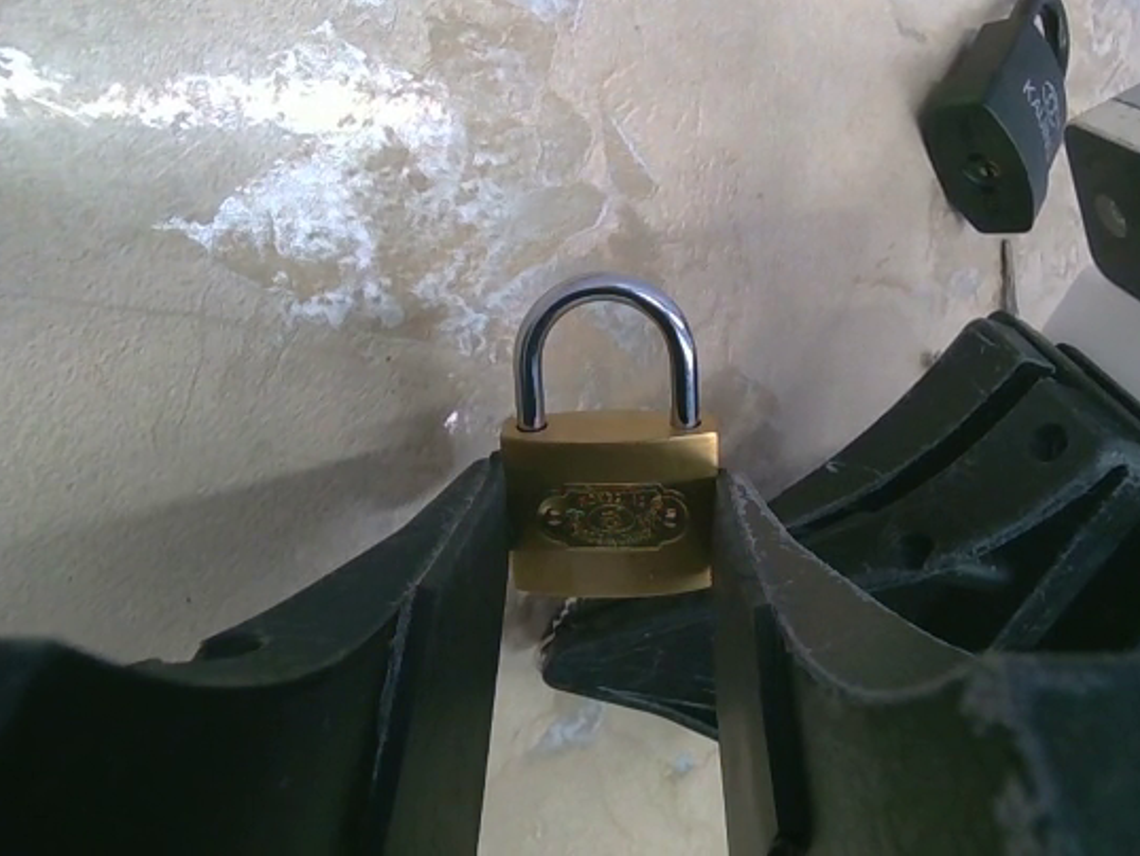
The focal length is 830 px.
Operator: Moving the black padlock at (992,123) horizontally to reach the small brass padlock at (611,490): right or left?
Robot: left
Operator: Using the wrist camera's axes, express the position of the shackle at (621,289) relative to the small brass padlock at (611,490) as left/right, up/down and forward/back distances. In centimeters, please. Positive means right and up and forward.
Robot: [0, 3, -1]
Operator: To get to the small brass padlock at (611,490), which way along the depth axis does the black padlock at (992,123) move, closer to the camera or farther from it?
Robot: closer
